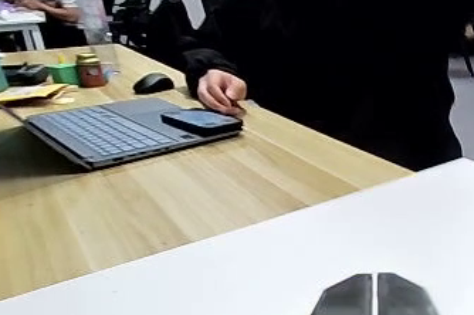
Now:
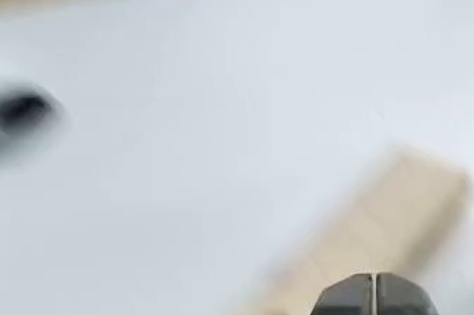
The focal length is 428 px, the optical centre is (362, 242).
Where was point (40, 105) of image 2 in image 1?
out of view
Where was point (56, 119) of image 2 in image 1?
out of view
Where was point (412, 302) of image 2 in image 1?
on the gripper
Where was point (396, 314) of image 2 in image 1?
on the gripper
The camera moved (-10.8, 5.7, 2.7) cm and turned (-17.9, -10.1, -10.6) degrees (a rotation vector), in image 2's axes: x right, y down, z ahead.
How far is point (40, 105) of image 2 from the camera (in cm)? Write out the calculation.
In image 1: out of view, so can't triangulate
Estimated depth: about 24.4 cm
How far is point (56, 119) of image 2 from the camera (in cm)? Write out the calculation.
In image 1: out of view, so can't triangulate
Estimated depth: about 23.6 cm
